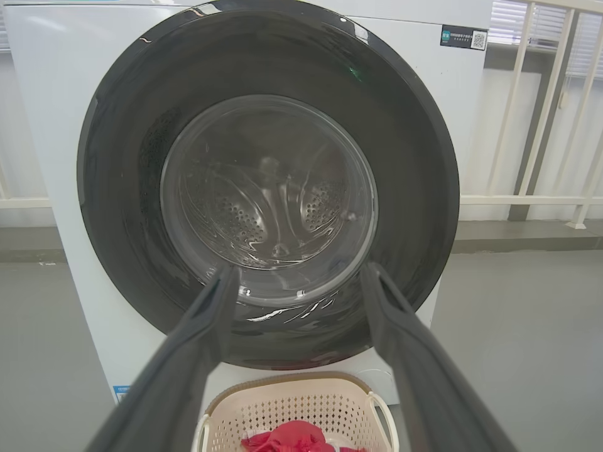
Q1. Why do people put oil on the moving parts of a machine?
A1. Oil reduces friction, so the parts move smoothly and wear out more slowly.

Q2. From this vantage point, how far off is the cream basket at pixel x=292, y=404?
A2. Somewhere near 58.0 cm.

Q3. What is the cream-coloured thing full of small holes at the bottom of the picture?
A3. A laundry basket

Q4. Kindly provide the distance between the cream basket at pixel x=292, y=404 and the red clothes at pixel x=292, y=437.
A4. They're about 15.1 cm apart.

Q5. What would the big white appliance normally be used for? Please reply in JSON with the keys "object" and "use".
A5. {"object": "washing machine", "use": "washing laundry"}

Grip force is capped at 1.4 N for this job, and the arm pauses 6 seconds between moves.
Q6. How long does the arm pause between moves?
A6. 6 seconds

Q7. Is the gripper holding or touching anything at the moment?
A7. No, its fingers are open with nothing held between them.

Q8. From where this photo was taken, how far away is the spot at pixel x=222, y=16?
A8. Maybe 33.3 cm.

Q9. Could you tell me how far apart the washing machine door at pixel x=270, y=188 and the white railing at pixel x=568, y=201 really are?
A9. The distance is about 185.6 cm.

